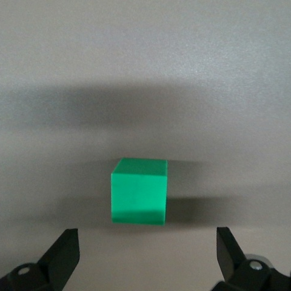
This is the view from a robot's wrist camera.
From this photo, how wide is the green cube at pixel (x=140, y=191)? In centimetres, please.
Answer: From the image, the width of the green cube at pixel (x=140, y=191) is estimated at 3.6 centimeters.
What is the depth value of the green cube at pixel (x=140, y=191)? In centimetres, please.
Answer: The green cube at pixel (x=140, y=191) lies at roughly 15.0 centimeters from the camera.
